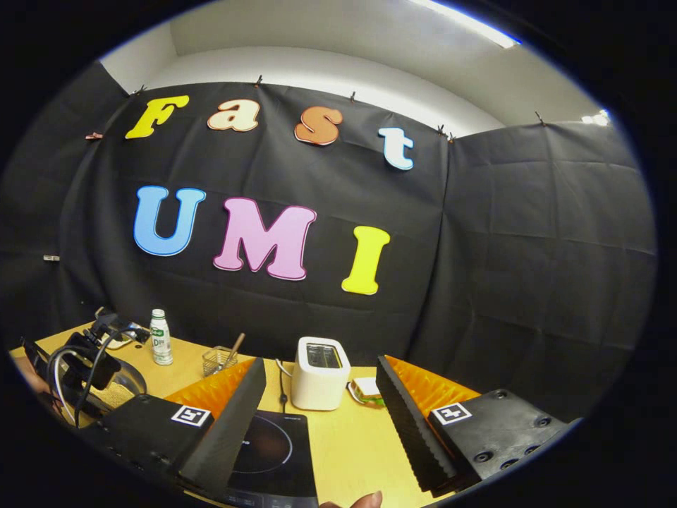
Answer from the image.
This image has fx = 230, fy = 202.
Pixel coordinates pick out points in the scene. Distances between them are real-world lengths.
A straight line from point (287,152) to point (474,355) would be 1.322 m long.
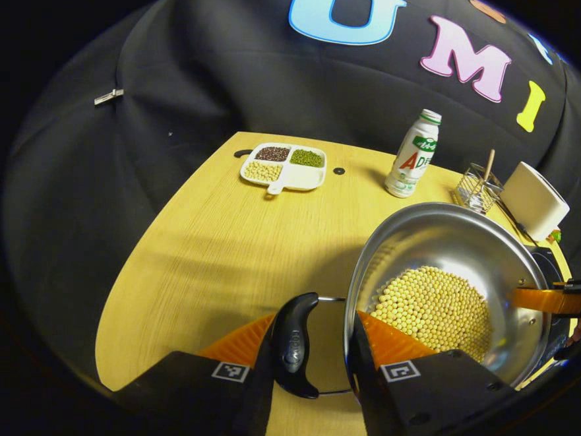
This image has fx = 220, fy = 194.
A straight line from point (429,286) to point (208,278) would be 0.258 m long.
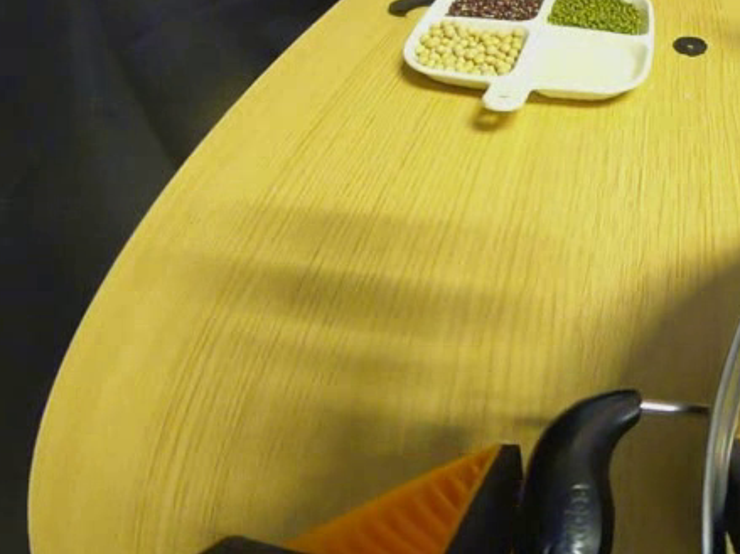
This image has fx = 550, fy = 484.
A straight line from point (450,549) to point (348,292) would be 0.147 m long.
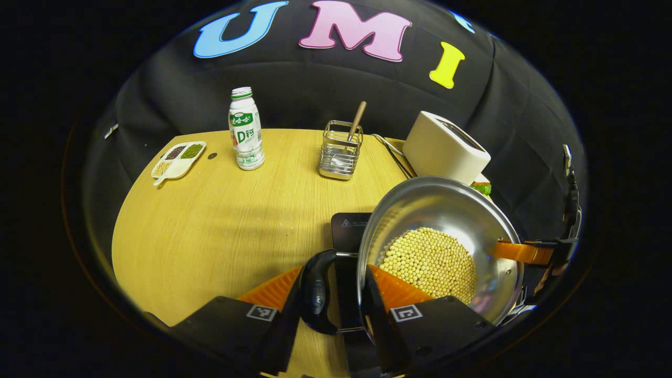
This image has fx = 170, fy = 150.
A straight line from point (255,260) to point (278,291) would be 0.149 m long.
